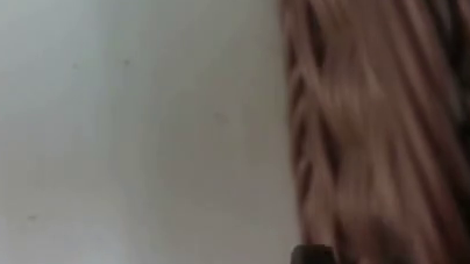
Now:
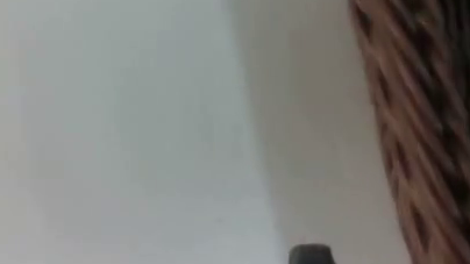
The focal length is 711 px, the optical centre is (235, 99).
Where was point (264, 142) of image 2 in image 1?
[132, 77]
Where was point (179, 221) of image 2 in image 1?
out of view
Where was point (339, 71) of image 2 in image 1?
out of view
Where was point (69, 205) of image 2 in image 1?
out of view
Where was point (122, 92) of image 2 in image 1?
out of view
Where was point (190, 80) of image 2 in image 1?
out of view
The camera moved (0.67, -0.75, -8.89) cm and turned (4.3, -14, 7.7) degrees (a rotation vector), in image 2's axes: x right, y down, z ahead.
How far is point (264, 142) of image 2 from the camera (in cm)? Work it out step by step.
Match in image 1: (132, 77)
Lens distortion: small
With the camera's turn undone = (132, 77) rotated by (-4.3, 14, -7.7) degrees = (308, 133)
Shift in x = 308 − 264 = 44 px
Pixels from centre = 308 − 235 = 73 px
Depth = (focal length × move right − pixels from centre × move ahead) / shift = (711 × 0.67 − 73 × (-8.89)) / 44 = (476.37 − (-648.97)) / 44 = 1125.34 / 44 = 25.6 cm
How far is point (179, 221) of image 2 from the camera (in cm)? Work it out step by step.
Match in image 1: out of view, so can't triangulate
Depth ≈ 24.6 cm
